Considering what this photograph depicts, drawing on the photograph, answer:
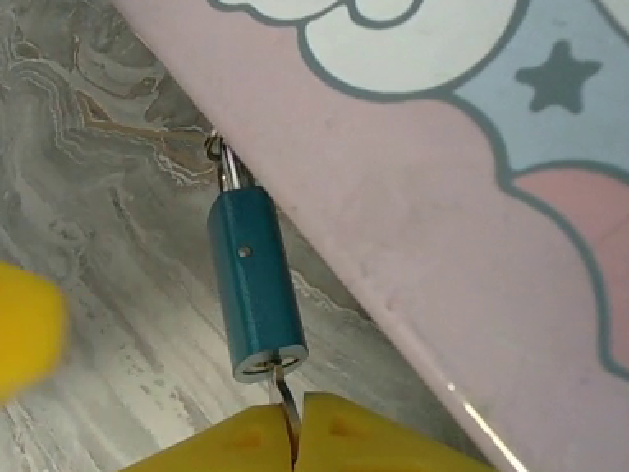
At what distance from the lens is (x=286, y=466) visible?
0.243 ft

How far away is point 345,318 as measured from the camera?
0.13m

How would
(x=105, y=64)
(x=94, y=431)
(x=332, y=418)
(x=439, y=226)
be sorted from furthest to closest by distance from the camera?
(x=105, y=64) > (x=94, y=431) > (x=332, y=418) > (x=439, y=226)

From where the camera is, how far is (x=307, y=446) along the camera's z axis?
0.257 feet

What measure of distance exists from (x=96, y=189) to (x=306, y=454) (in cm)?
12.4

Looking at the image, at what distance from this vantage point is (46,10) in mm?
220

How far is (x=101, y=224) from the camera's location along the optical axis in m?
0.17

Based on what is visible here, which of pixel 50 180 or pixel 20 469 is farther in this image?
pixel 50 180

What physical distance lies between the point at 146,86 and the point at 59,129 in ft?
0.11

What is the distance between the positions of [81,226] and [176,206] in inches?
1.29

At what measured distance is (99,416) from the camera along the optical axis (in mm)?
152

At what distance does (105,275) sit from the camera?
0.17m

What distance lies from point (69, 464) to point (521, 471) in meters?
0.13

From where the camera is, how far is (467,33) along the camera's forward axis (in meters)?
0.05

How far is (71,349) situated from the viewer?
0.531 feet

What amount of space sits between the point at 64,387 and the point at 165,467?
0.319ft

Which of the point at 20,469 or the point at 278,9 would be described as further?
the point at 20,469

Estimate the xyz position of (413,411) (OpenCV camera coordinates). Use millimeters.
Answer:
(18, 32, 120)

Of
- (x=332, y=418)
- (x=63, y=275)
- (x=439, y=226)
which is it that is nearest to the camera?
(x=439, y=226)

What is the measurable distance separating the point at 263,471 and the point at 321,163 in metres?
0.04

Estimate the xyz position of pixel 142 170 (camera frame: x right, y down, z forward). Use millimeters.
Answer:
(-47, -18, 172)

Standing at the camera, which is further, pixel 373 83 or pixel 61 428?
pixel 61 428

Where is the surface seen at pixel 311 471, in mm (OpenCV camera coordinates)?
(0, 26, 73)
